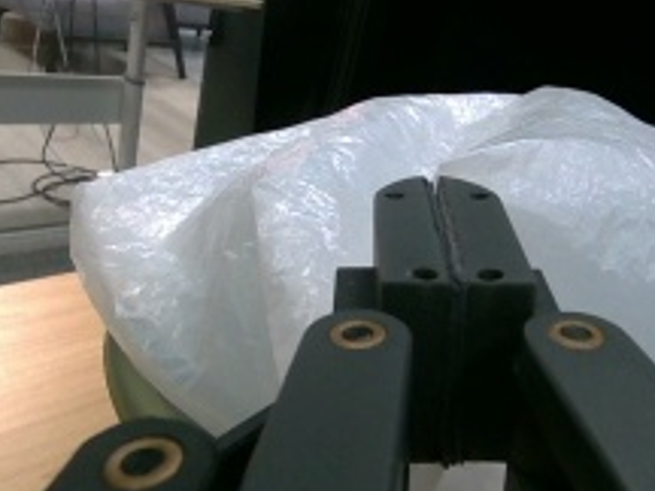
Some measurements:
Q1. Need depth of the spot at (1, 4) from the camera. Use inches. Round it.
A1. about 135 in

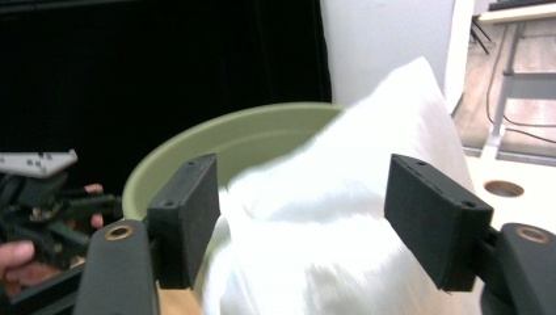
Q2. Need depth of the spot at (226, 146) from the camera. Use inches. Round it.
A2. about 13 in

